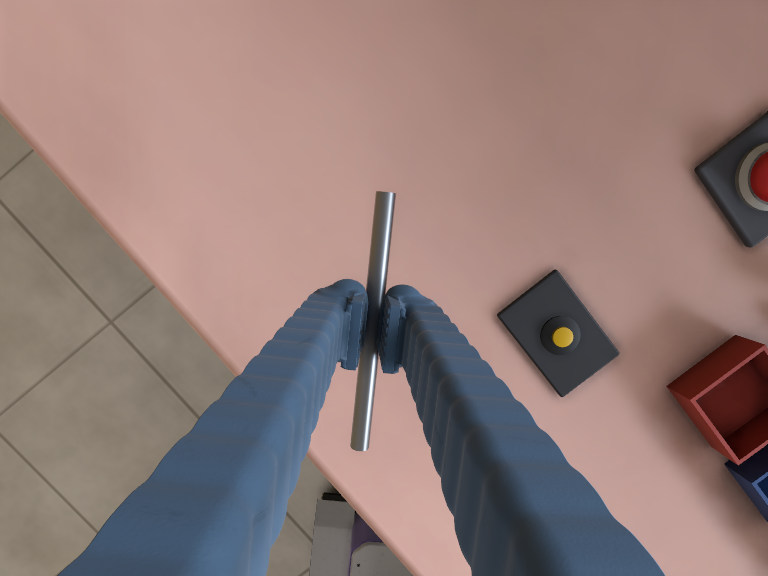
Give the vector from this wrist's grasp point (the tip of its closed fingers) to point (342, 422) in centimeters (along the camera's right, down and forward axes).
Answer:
(-2.8, 9.0, 11.8)

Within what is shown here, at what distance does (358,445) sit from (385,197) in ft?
0.503

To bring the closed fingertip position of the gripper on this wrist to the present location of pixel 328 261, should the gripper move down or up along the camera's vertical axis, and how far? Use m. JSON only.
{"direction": "up", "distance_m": 0.042}

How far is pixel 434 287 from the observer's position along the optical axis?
40.5cm

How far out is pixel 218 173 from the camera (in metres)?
0.387

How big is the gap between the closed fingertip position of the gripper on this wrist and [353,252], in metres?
0.110

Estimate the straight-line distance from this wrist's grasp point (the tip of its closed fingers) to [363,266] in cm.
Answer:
10.7

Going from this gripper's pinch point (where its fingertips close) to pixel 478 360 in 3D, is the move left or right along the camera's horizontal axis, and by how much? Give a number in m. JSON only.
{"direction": "right", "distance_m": 0.042}

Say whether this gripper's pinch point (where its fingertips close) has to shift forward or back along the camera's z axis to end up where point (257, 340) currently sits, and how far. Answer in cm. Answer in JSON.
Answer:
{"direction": "forward", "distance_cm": 10.5}

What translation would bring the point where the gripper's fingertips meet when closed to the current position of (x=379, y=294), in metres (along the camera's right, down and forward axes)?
(0.004, -0.018, -0.001)

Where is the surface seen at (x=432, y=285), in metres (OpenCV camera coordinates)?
(0.039, -0.002, 0.405)

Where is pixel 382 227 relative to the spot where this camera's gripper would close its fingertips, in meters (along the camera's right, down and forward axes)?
(0.006, -0.057, -0.007)

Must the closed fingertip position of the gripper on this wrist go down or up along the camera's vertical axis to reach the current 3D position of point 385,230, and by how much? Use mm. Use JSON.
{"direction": "up", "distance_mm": 55}

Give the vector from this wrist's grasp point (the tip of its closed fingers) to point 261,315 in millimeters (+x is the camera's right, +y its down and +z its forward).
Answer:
(-91, 1, 102)

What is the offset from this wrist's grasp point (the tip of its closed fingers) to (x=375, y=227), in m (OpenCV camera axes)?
(0.002, -0.057, -0.006)

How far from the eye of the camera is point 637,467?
434mm

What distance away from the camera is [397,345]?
270 mm

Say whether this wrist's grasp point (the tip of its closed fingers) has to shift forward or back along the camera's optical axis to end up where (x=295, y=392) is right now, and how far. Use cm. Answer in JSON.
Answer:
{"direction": "back", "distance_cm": 15.9}
